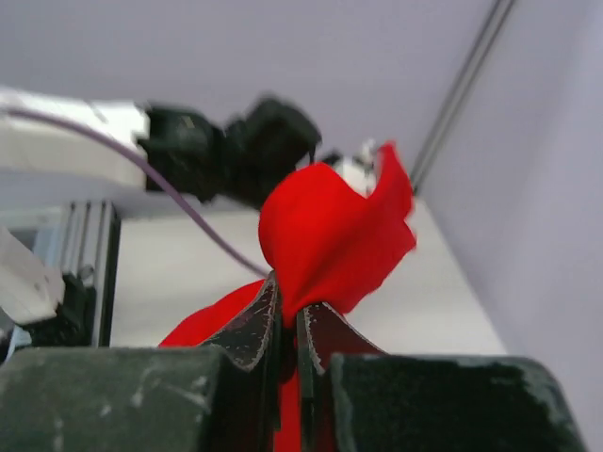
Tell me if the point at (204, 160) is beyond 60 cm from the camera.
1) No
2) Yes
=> 1
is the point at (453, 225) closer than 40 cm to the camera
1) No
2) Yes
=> 1
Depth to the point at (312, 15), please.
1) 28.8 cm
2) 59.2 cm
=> 2
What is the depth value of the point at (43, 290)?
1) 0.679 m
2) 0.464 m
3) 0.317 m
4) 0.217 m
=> 2
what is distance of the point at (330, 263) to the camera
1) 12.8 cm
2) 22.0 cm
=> 1
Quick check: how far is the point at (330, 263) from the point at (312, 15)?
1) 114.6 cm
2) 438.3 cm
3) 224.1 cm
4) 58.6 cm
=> 4
